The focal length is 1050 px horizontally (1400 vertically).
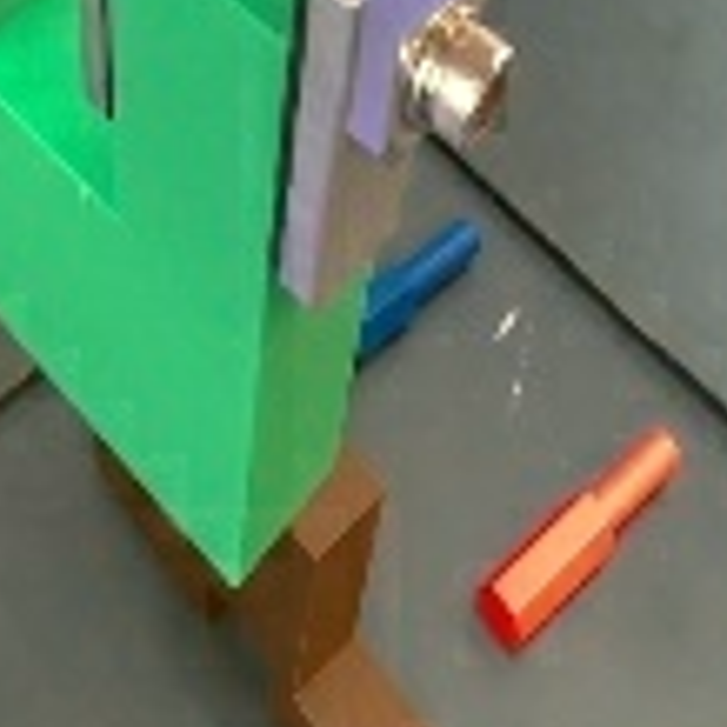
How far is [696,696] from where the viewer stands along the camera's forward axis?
1.402 feet

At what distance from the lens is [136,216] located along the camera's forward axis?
0.167 m

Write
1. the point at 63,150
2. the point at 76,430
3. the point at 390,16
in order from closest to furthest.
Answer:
the point at 390,16, the point at 63,150, the point at 76,430

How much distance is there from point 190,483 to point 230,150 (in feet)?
0.229

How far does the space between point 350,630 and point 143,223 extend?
0.227m

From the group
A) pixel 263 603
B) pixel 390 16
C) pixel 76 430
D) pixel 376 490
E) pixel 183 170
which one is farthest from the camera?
pixel 76 430

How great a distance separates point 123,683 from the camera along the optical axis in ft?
1.284

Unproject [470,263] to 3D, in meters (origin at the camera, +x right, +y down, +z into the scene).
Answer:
(0.049, -0.036, 0.517)

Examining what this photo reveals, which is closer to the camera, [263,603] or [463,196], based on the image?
[263,603]

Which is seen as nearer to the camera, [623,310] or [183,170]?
[183,170]

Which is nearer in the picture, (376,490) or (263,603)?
(376,490)

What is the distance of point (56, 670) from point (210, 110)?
289 millimetres

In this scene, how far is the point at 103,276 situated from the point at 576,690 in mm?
288

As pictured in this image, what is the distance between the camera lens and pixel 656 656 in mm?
433

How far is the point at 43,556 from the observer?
0.411m

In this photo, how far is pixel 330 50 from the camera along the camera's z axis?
123mm

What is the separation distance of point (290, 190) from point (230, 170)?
1.0cm

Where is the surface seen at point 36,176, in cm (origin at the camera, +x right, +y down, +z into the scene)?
(-5.9, -2.6, 18.4)

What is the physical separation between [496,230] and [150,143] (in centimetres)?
39.0

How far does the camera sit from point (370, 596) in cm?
42.6

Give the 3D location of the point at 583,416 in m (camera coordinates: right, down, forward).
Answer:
(0.094, 0.018, 0.485)

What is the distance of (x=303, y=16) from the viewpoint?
130mm

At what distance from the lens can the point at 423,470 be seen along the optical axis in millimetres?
459
